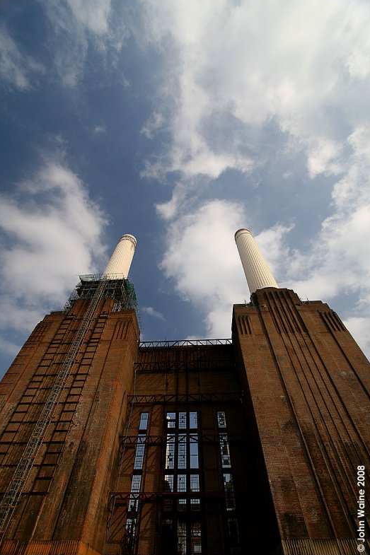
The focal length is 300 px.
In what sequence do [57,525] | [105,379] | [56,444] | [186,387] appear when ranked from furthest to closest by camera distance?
1. [186,387]
2. [105,379]
3. [56,444]
4. [57,525]

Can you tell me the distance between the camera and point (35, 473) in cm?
2028

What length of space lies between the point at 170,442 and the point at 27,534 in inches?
511

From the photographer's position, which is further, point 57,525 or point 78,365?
point 78,365

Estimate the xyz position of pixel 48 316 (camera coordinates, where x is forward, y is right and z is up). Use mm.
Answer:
(34420, -15873, -4579)

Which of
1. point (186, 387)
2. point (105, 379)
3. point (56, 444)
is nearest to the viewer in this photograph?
point (56, 444)

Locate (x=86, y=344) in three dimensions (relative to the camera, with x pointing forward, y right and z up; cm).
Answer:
(3037, -1009, -695)

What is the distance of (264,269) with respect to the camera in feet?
138

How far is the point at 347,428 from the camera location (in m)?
22.1

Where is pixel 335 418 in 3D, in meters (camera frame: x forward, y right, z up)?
(22.75, 11.64, -10.96)

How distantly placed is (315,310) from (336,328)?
10.1 ft

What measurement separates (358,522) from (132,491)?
16.9 m

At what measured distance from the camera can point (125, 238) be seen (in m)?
52.1

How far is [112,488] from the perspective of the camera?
79.2 feet

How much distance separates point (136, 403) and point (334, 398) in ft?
62.1

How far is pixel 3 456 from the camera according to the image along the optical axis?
70.0 ft

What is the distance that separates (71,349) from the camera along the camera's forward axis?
29349mm

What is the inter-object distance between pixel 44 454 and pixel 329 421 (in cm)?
2126

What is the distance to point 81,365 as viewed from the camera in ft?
92.1

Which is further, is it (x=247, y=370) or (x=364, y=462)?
(x=247, y=370)

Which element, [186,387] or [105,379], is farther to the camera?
[186,387]

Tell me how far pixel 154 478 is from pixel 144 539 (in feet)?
13.3

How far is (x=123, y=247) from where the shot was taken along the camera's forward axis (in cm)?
4893
